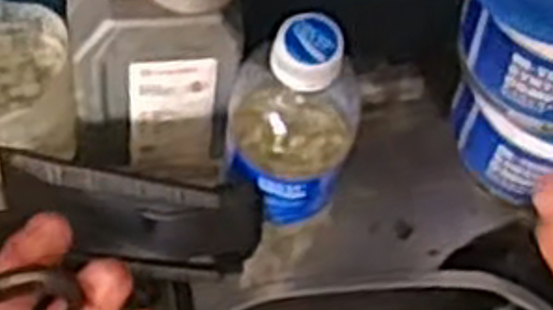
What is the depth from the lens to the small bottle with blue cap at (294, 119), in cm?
62.7
